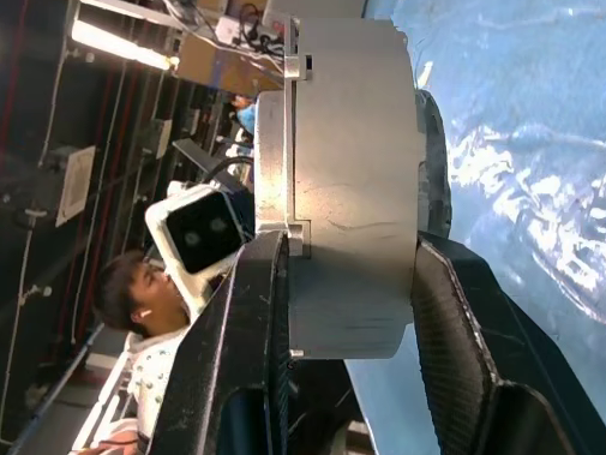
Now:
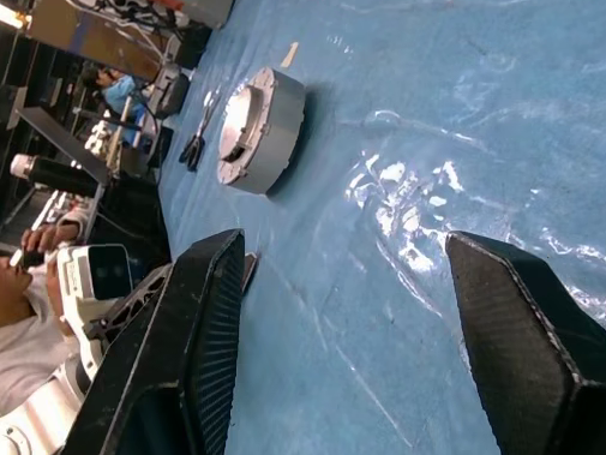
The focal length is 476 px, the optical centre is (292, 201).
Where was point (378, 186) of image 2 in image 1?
[531, 200]
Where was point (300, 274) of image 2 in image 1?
hidden
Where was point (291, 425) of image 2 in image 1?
hidden
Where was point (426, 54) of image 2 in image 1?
[576, 67]
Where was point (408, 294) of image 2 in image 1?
[572, 305]
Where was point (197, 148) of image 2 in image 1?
hidden
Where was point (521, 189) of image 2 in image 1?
out of view
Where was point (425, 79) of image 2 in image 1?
[577, 92]
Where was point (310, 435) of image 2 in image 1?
hidden
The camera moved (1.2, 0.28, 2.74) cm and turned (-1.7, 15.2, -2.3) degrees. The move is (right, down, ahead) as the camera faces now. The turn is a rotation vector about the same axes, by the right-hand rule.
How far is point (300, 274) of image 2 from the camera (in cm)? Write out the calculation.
Match in image 1: hidden, so can't triangulate
Depth ≈ 27.9 cm
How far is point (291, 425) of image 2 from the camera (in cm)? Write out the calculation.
Match in image 1: hidden, so can't triangulate
Depth ≈ 23.6 cm
